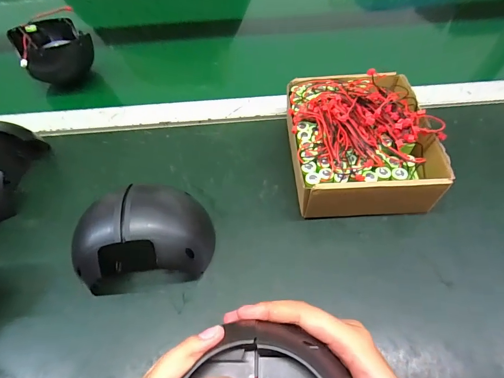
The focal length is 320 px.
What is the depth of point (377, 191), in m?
0.307
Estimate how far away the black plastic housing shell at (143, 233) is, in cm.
29.9
